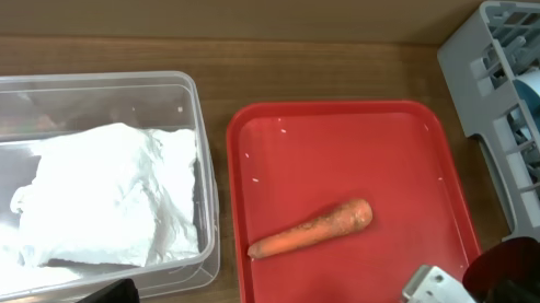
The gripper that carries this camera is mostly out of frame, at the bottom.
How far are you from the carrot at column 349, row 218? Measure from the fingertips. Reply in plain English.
It measures 305 mm.
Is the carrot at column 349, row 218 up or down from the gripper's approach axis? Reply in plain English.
The gripper should go down.
